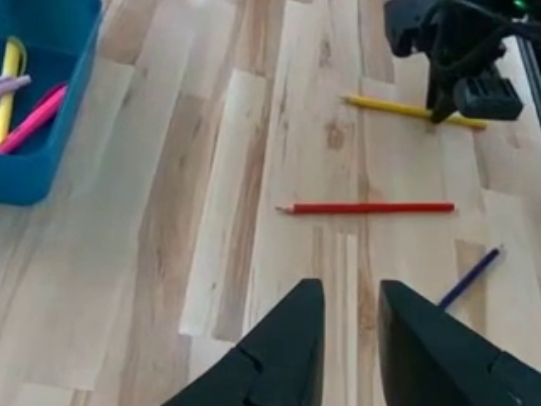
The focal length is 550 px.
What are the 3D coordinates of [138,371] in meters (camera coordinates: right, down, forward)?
(-0.086, 0.110, 0.366)

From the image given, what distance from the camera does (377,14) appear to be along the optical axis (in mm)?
676

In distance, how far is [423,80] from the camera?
0.622 m

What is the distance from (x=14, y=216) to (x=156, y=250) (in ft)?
0.339

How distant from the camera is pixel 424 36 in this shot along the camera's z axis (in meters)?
0.499

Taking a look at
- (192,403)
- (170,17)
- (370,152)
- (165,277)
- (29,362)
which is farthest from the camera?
(170,17)

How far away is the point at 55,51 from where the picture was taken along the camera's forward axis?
50.6 cm

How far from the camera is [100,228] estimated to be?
1.378ft

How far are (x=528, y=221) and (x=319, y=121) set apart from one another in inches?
9.10

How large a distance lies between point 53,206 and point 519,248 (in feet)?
1.351

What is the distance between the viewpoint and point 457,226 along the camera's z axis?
50.6 centimetres

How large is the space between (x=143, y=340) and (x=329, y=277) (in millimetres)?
152

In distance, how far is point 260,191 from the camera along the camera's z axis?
47.6cm

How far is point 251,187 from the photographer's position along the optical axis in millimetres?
476

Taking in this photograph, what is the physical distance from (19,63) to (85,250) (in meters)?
0.185

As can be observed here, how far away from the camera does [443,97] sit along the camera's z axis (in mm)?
544

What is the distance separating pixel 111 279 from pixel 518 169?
0.429m

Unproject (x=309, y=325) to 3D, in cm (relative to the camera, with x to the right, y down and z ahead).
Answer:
(0.6, 1.9, 8.4)

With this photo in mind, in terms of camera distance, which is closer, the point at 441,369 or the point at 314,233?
the point at 441,369

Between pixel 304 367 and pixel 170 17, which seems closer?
pixel 304 367

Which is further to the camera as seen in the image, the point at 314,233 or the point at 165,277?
the point at 314,233

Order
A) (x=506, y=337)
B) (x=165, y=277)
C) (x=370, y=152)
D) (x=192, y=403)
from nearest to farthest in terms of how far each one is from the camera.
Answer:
(x=192, y=403) → (x=165, y=277) → (x=506, y=337) → (x=370, y=152)

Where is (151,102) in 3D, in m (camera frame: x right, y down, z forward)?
(-0.106, -0.090, 0.505)
